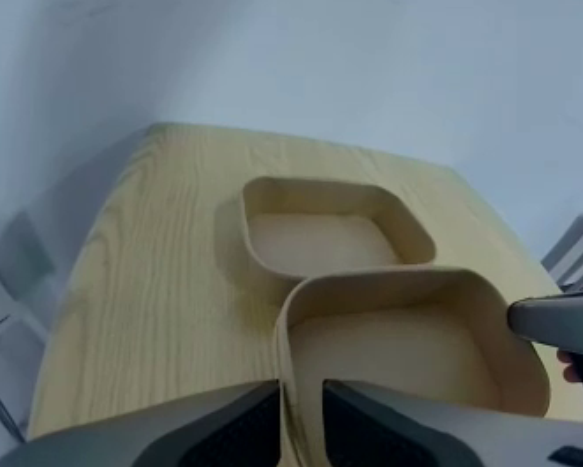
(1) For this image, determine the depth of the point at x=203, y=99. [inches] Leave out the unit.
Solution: 14
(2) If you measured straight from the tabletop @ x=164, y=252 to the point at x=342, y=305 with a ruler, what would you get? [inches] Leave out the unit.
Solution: 6
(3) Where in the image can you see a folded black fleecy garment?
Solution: Not in frame
